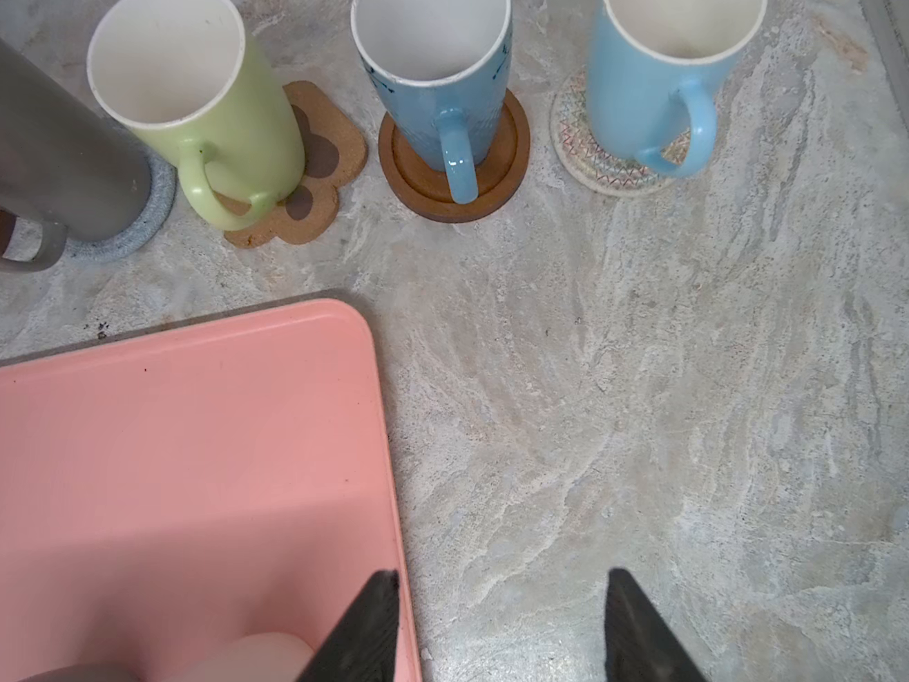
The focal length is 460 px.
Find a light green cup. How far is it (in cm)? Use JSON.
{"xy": [180, 77], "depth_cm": 27.8}
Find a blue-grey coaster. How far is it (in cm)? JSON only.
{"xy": [107, 250], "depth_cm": 33.3}
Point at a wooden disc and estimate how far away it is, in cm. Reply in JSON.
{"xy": [420, 186], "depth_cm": 33.1}
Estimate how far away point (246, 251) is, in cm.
33.5
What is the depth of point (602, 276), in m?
0.322
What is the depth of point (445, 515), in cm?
29.6
